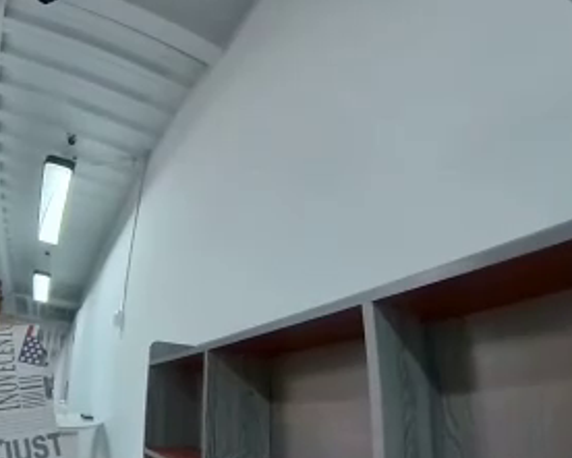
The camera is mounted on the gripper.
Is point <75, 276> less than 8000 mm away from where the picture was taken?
Yes

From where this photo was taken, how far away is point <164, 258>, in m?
It's about 1.269 m away.

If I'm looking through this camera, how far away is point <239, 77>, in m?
Roughly 1.220 m.

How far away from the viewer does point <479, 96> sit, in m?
I'd estimate 0.437 m.

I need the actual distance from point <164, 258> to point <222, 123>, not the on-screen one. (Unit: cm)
It's about 59.4 cm.

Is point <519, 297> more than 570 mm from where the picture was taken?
No

